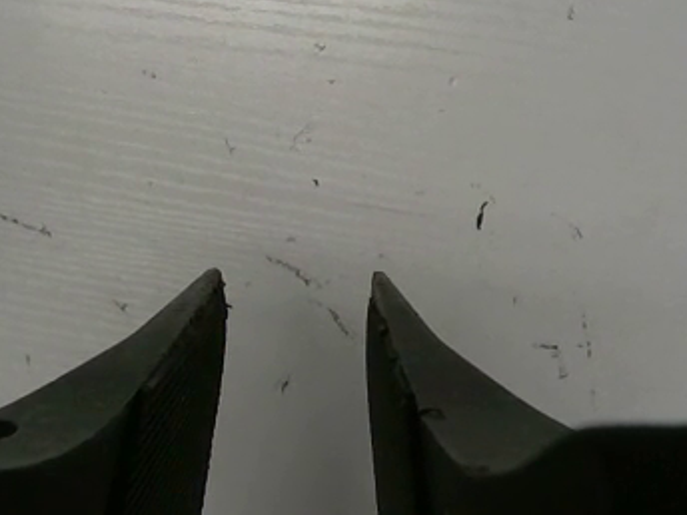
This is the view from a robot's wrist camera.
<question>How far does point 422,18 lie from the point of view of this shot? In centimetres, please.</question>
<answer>22.6 centimeters</answer>
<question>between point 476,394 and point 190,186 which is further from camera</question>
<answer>point 190,186</answer>
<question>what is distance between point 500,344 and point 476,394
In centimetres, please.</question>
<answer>16.0 centimeters</answer>
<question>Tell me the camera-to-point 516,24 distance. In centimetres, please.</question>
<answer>22.8 centimeters</answer>
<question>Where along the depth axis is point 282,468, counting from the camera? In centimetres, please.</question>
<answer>25.0 centimeters</answer>
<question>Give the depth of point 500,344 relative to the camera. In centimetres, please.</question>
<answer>24.6 centimeters</answer>
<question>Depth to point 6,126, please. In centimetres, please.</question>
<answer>22.4 centimeters</answer>
